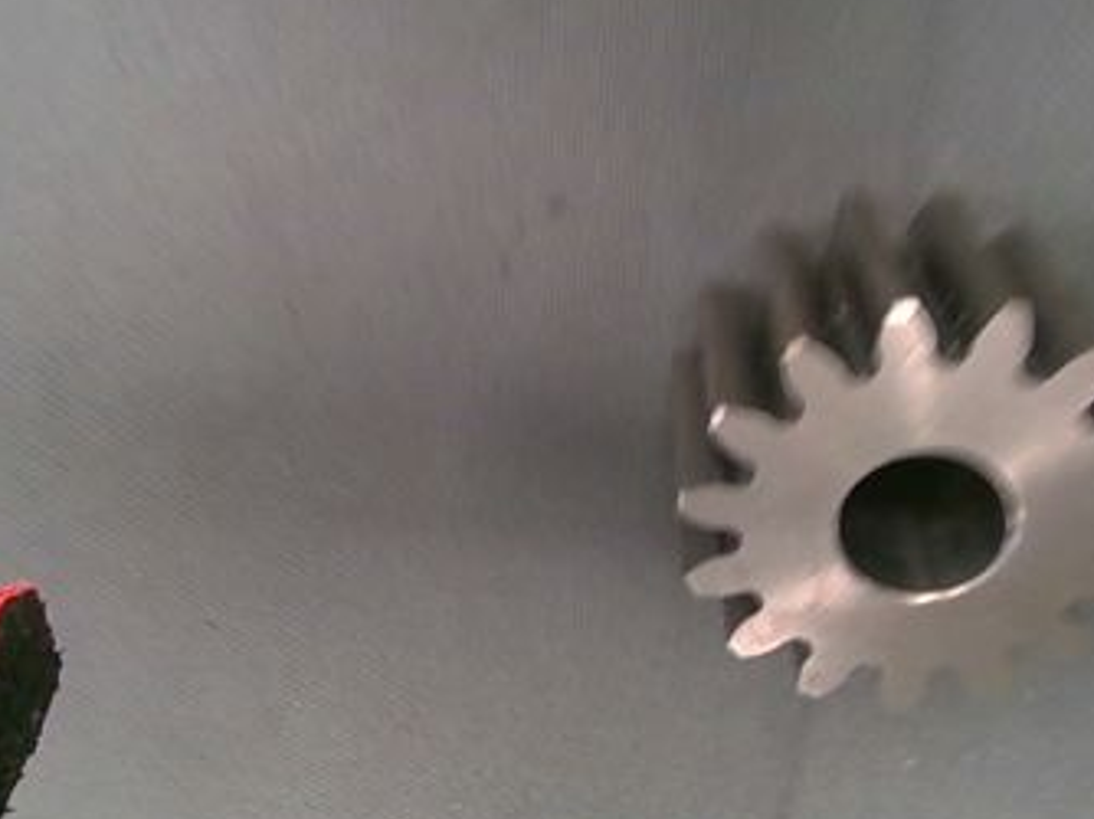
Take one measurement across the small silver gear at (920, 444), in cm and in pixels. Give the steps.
Physical size ≈ 3.9 cm
Opposite edges: (719, 598), (1086, 318)
Size in the image = √((1086 - 719)² + (598 - 318)²) = 462 px
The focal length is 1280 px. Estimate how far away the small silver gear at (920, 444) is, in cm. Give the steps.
Distance = focal length · physical size / size in the image = 1280 · 3.9 / 462 = 10.8 cm
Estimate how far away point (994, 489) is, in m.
0.111
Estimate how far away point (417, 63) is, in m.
0.118
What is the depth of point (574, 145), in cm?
12.1
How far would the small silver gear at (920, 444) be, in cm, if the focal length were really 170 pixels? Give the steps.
Distance = focal length · physical size / size in the image = 170 · 3.9 / 462 = 1.4 cm
